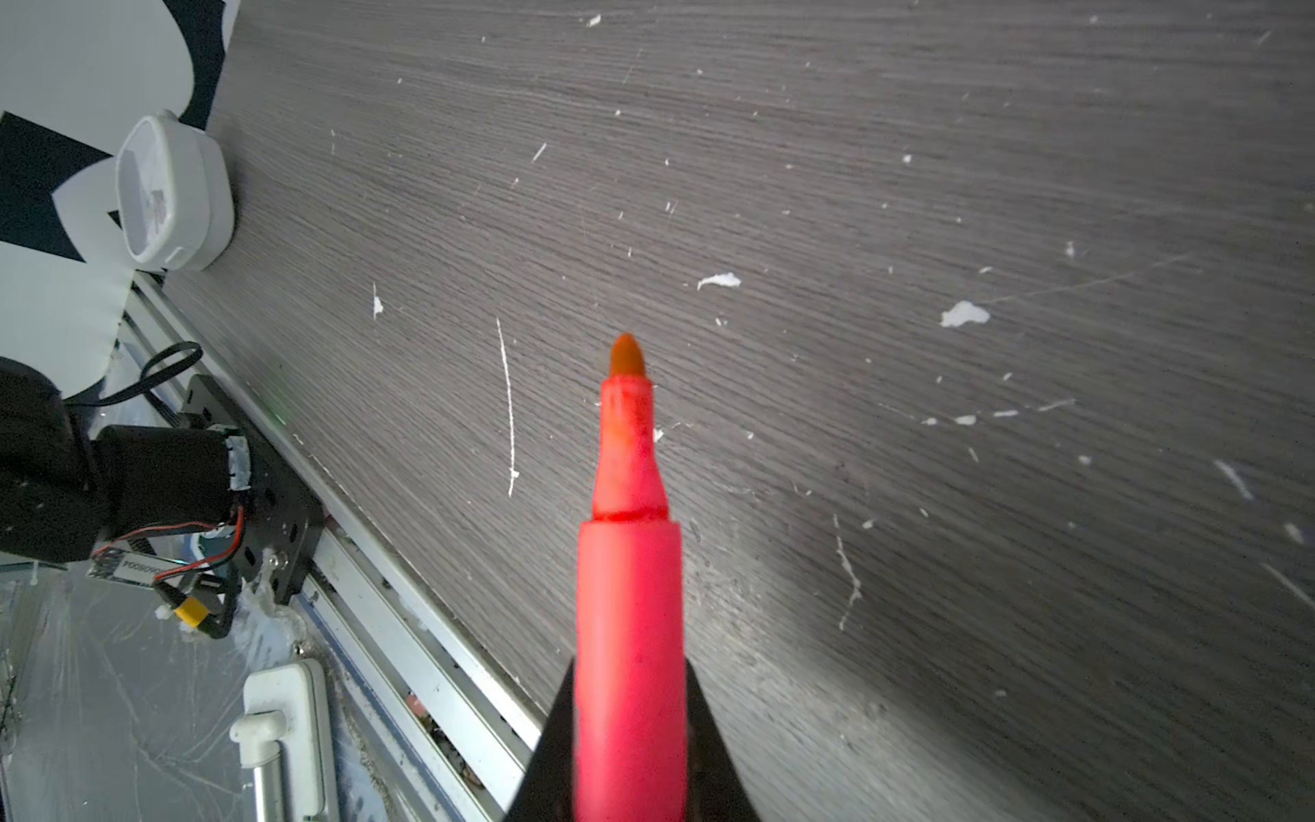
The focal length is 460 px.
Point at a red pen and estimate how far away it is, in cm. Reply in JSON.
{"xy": [632, 755], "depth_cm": 6.0}
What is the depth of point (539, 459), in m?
0.202
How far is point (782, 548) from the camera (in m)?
0.150
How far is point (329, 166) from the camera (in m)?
0.305
